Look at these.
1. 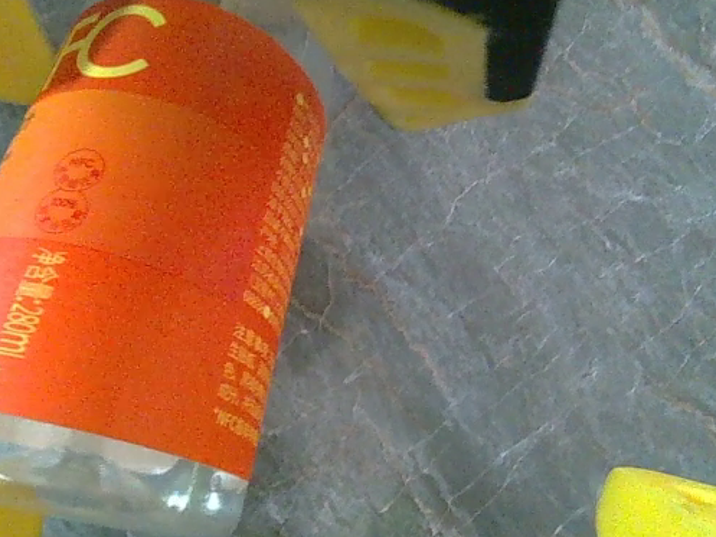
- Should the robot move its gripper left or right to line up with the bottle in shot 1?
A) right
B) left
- B
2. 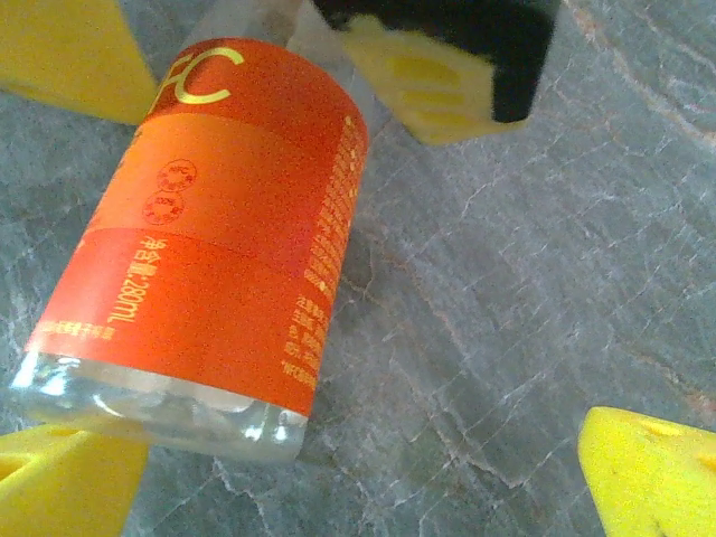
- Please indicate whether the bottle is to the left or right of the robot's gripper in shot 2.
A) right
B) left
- B
